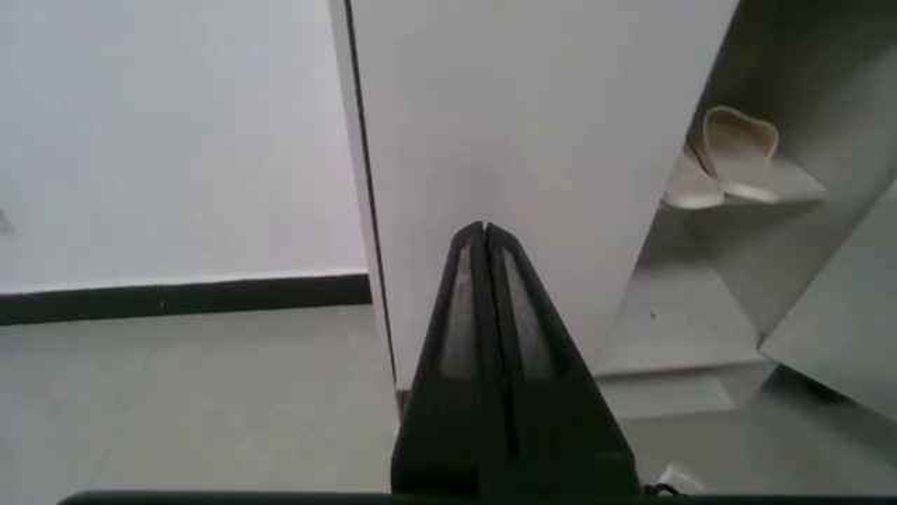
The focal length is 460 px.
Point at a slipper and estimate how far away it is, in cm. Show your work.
Pixel: (736, 146)
Endpoints: (698, 155), (772, 155)
Apparent size = 772 - 698 = 74 px
Real size ≈ 7.7 cm
Depth = focal length × real size / apparent size = 460 × 7.7 / 74 = 47.9 cm
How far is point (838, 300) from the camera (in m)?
0.437
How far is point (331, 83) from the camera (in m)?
0.500
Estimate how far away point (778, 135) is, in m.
0.497
